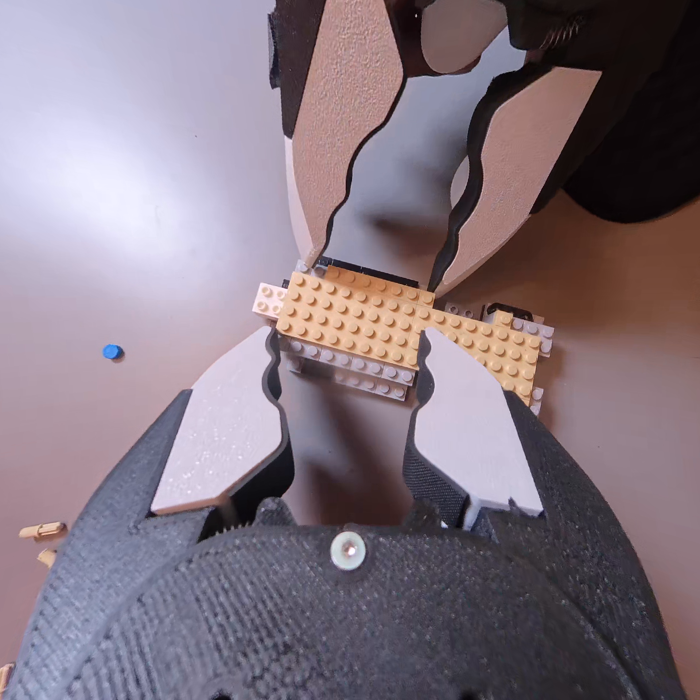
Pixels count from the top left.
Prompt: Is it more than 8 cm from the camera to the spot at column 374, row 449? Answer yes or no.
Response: yes

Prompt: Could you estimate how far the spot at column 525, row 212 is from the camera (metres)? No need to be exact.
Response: 0.11 m

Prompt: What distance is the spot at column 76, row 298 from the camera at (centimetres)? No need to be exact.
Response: 16 cm

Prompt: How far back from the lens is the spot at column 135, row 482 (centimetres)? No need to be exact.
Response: 6 cm

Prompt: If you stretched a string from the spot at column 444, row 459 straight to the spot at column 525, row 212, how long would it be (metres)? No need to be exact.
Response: 0.10 m

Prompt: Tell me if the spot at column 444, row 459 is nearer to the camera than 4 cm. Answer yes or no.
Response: no

